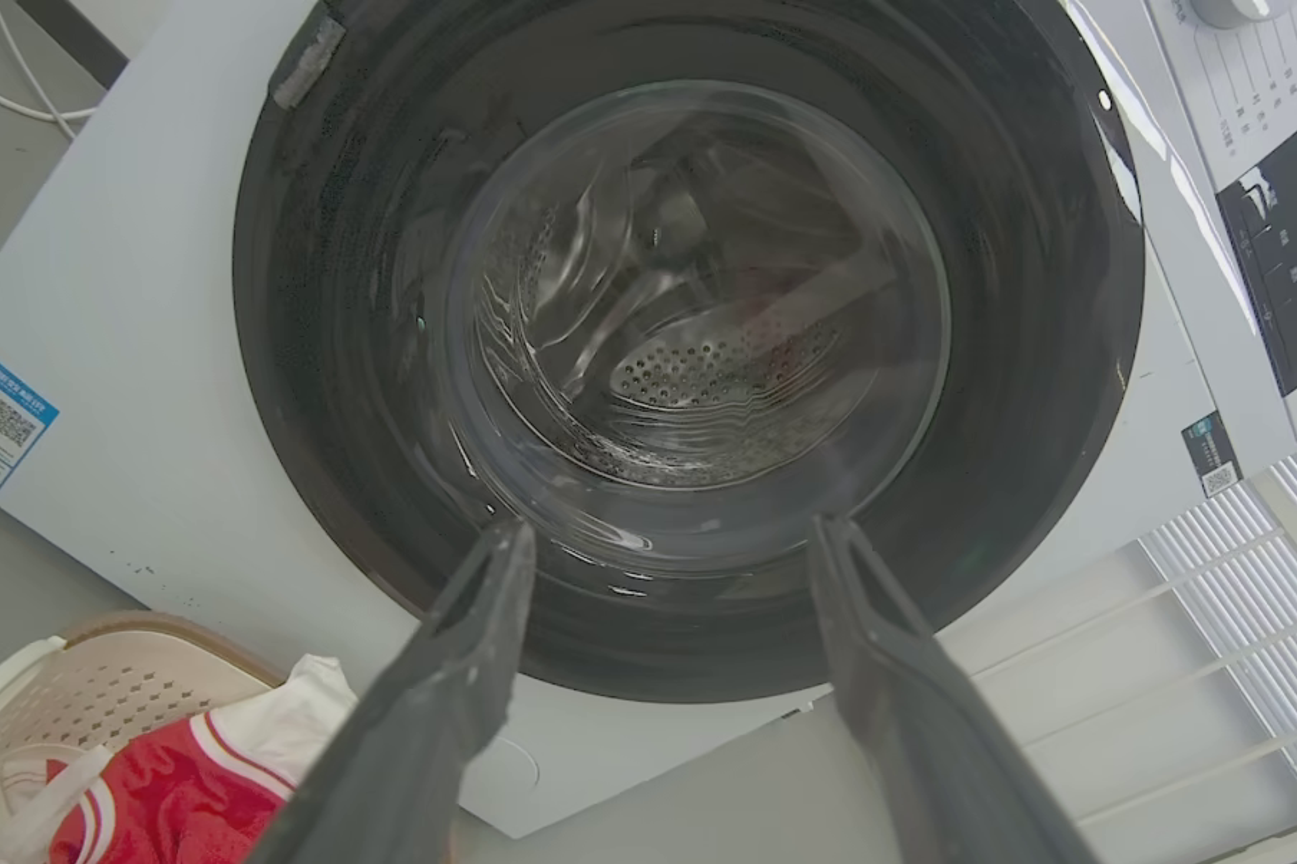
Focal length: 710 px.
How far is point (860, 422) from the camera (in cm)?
47.8
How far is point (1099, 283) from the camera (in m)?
0.366
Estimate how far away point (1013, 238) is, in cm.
36.7
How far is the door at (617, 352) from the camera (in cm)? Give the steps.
Real size ≈ 49.4 cm
Endpoints: (243, 352), (1129, 352)
Apparent size = 1129 - 243 = 886 px
Depth = focal length * real size / apparent size = 710 * 49.4 / 886 = 39.6 cm
